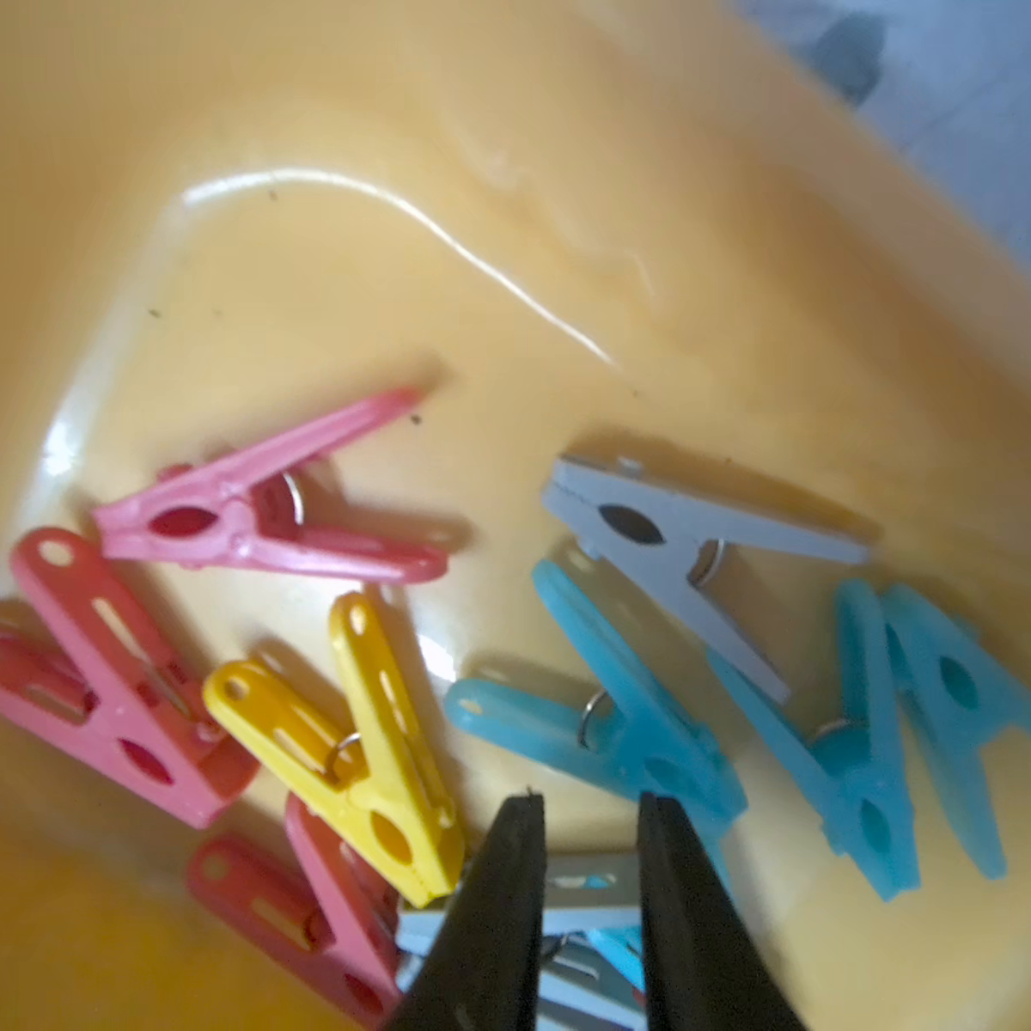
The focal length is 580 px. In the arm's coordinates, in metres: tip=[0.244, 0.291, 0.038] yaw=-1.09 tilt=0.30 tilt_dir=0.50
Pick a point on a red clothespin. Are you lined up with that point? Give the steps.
Red clothespin: at (106, 699)
Spot straight below the gripper: (593, 782)
Offset right in the image ~ -0.085 m
Offset up in the image ~ 0.017 m
Image right, in the arm's axes = (cos(yaw), sin(yaw)) = (cos(-1.09), sin(-1.09)) = (0.462, -0.887)
Image up, in the arm's axes = (-sin(yaw), cos(yaw)) = (0.887, 0.462)
Move = offset right * image right + offset up * image up = -0.085 * (0.462, -0.887) + 0.017 * (0.887, 0.462) = (-0.024, 0.083) m
New position = tip + move = (0.244, 0.291) + (-0.024, 0.083) = (0.220, 0.374) m
Distance to move = sqrt((-0.024)**2 + 0.083**2) = 0.086 m
Lined up (within 0.02 m)? 0.086 >= 0.02, so no
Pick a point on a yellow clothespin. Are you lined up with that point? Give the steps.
Yellow clothespin: at (381, 800)
Spot straight below the gripper: (593, 782)
Offset right in the image ~ -0.038 m
Offset up in the image ~ -0.001 m
Image right, in the arm's axes = (cos(yaw), sin(yaw)) = (cos(-1.09), sin(-1.09)) = (0.462, -0.887)
Image up, in the arm's axes = (-sin(yaw), cos(yaw)) = (0.887, 0.462)
Move = offset right * image right + offset up * image up = -0.038 * (0.462, -0.887) + (-0.001) * (0.887, 0.462) = (-0.018, 0.033) m
New position = tip + move = (0.244, 0.291) + (-0.018, 0.033) = (0.226, 0.324) m
Distance to move = sqrt((-0.018)**2 + 0.033**2) = 0.038 m
Lined up (within 0.02 m)? 0.038 >= 0.02, so no
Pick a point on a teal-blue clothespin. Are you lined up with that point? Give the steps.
Teal-blue clothespin: at (845, 771)
Spot straight below the gripper: (593, 782)
Offset right in the image ~ 0.045 m
Offset up in the image ~ 0.005 m
Image right, in the arm's axes = (cos(yaw), sin(yaw)) = (cos(-1.09), sin(-1.09)) = (0.462, -0.887)
Image up, in the arm's axes = (-sin(yaw), cos(yaw)) = (0.887, 0.462)
Move = offset right * image right + offset up * image up = 0.045 * (0.462, -0.887) + 0.005 * (0.887, 0.462) = (0.025, -0.038) m
New position = tip + move = (0.244, 0.291) + (0.025, -0.038) = (0.269, 0.253) m
Distance to move = sqrt(0.025**2 + (-0.038)**2) = 0.045 m
Lined up (within 0.02 m)? 0.045 >= 0.02, so no
